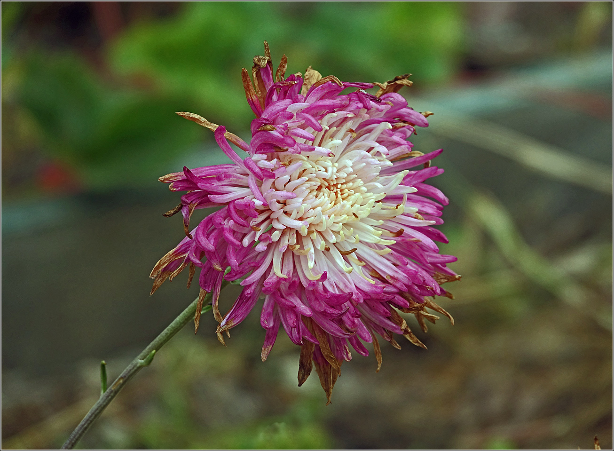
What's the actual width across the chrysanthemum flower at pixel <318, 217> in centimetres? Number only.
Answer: 7.5
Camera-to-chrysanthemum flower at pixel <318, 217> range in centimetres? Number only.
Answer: 17.5
